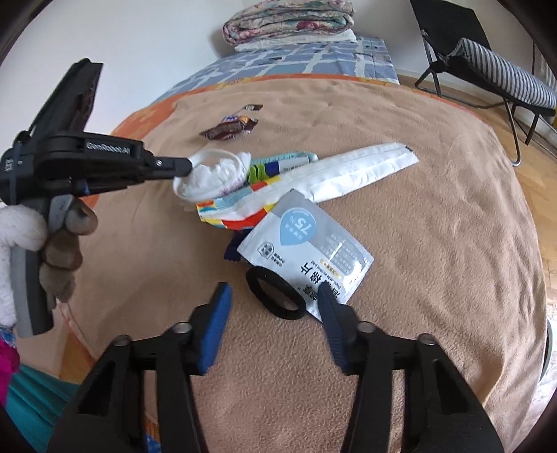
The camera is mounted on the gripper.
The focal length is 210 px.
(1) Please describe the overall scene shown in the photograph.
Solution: Several packets and small items lie in a loose pile on a brown cloth surface, with black mechanical grippers visible at the left and bottom. Behind them are folded bedding on a blue patterned surface and a black chair with a striped cushion.
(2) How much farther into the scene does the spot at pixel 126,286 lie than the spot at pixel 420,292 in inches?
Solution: 2.1in
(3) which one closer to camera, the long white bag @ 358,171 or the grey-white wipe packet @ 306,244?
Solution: the grey-white wipe packet
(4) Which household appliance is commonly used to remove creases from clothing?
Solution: An iron
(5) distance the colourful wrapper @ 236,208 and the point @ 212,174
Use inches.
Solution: 1.8in
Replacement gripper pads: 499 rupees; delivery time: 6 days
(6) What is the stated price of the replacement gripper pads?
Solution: 499 rupees
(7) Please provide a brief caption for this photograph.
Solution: Assorted packets on a brown surface
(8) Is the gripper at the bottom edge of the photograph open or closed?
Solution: Open
